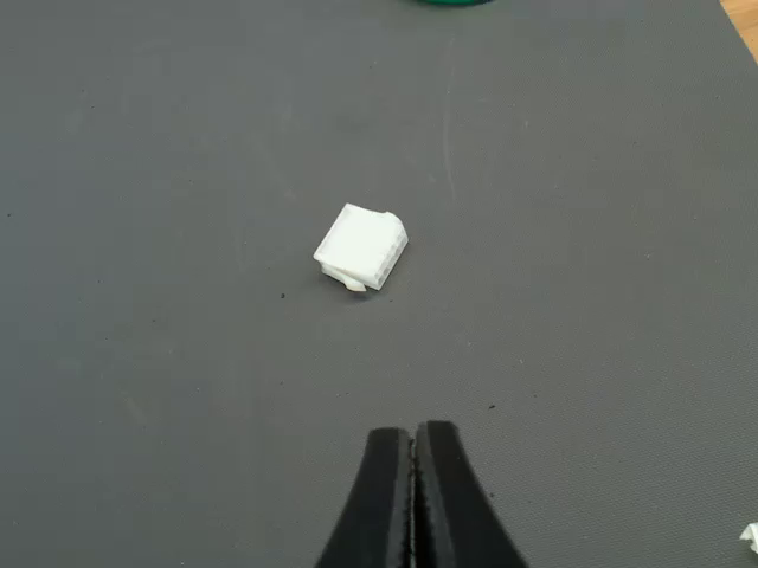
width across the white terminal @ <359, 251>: 3 centimeters
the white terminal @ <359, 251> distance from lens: 25 centimeters
